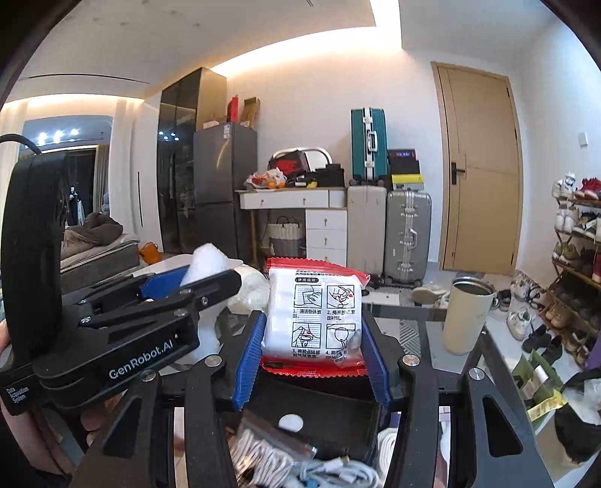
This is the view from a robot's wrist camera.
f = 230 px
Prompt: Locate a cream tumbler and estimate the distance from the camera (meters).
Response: (466, 315), 0.30 metres

